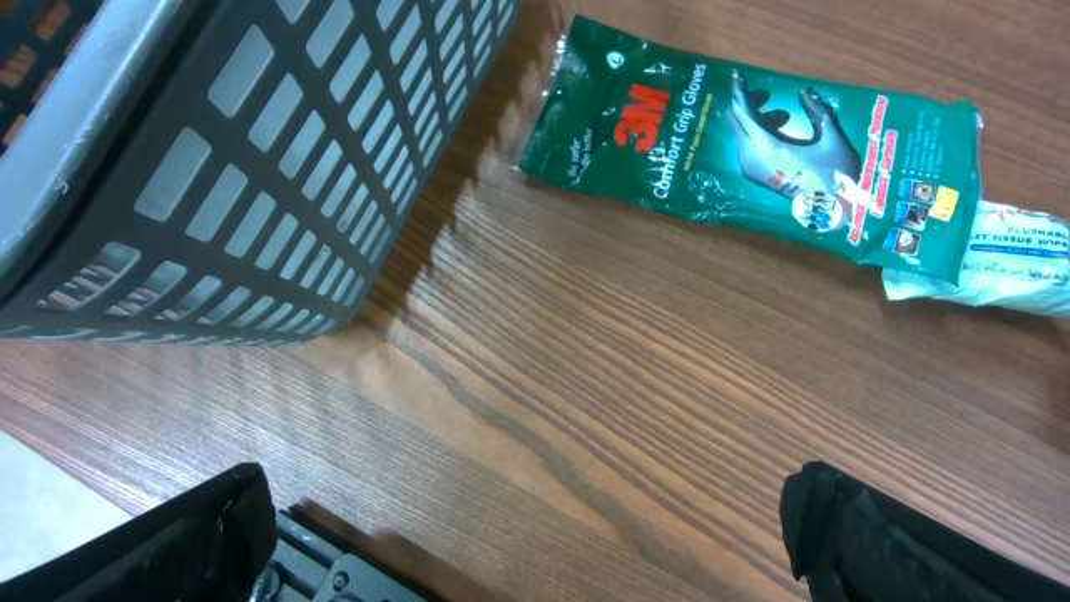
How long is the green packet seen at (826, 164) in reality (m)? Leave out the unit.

0.295

